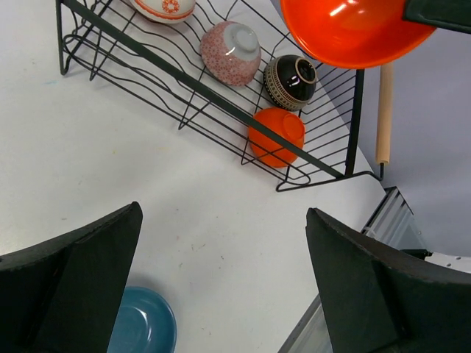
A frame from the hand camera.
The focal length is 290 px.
Prompt: How much farther forward along the gripper's axis is the orange-and-white bowl at pixel (165,11) than the fingertips?
a: 396 mm b: 743 mm c: 211 mm
Response: a

Prompt: Tell me the gap between the fingertips and the blue bowl at pixel (144,329).
a: 1076 mm b: 154 mm c: 563 mm d: 294 mm
Response: d

Prompt: Left or right of the gripper: the orange-and-white bowl at pixel (165,11)?
a: right b: left
Response: b

